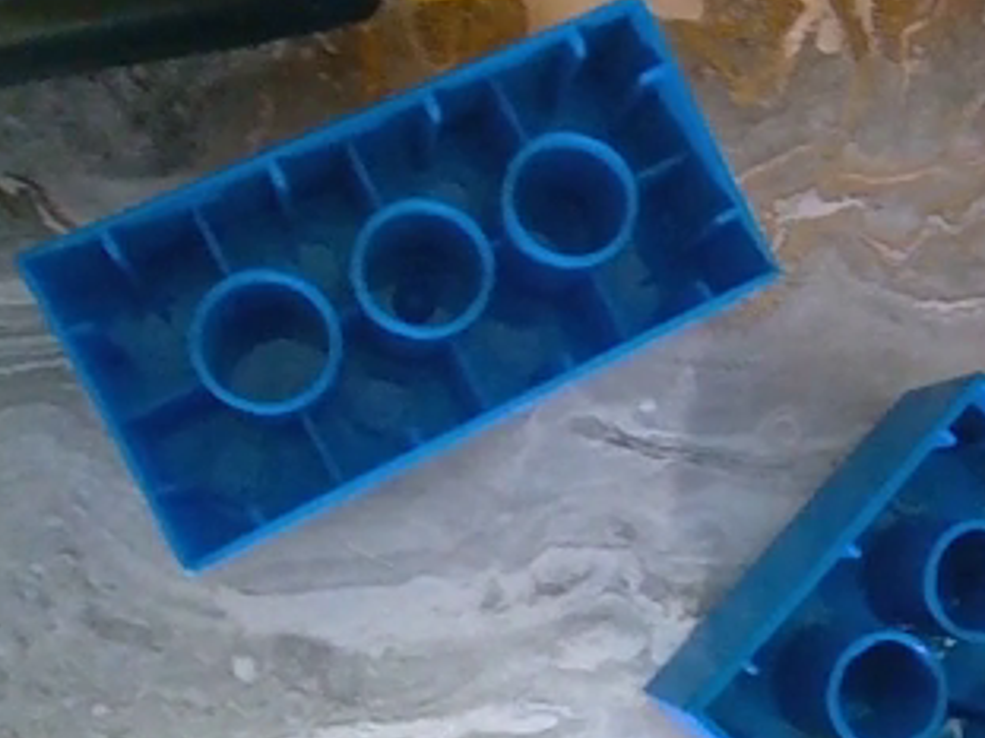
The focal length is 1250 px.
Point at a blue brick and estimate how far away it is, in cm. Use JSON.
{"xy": [302, 321], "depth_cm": 11.7}
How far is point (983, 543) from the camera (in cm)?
13.4
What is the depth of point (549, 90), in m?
0.126
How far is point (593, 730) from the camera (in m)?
0.142
